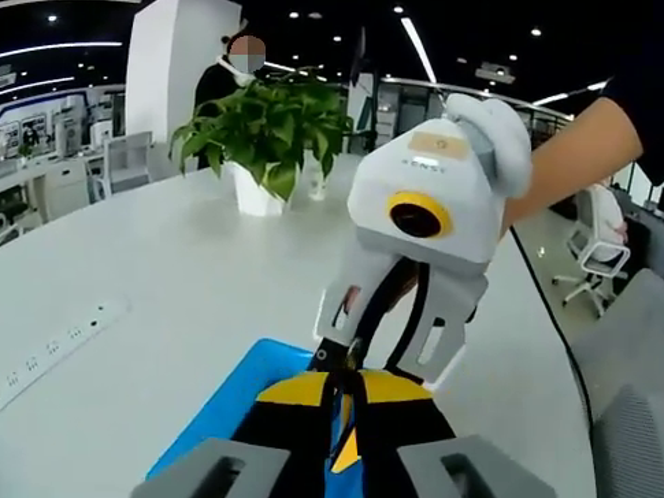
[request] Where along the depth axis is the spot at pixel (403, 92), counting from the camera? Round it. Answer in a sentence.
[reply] The camera sees the spot at pixel (403, 92) at a depth of 5.20 metres.
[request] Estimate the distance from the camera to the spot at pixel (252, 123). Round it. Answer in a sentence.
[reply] Looking through the camera, the spot at pixel (252, 123) is about 0.49 metres away.
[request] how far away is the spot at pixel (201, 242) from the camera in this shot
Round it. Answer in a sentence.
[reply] From the lens, the spot at pixel (201, 242) is about 0.51 metres away.
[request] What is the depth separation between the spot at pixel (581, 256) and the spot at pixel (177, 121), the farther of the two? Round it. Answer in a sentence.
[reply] Subtracting the depth of the spot at pixel (581, 256) from that of the spot at pixel (177, 121) gives 1.08 metres.
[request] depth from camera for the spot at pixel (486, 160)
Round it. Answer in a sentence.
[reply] The photo places the spot at pixel (486, 160) at a depth of 0.11 metres.
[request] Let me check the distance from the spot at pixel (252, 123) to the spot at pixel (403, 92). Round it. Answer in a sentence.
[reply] Between the spot at pixel (252, 123) and the spot at pixel (403, 92), the distance is 5.80 metres.
